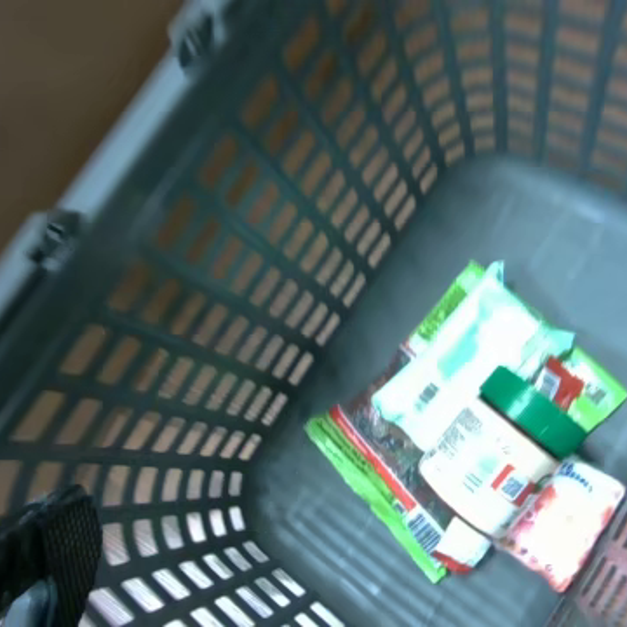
If you stood beside the camera facing the same way as the lens, which side is the barcode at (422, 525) on, right or left?
(A) left
(B) right
-> B
Judged from the camera's view, is the sentence 'the ribbed green lid is not on the gripper's left' true or false?
(A) false
(B) true
-> B
If the wrist camera were remounted upside down, on which side of the ribbed green lid would the gripper show up in its photos, right or left?
(A) left
(B) right
-> B
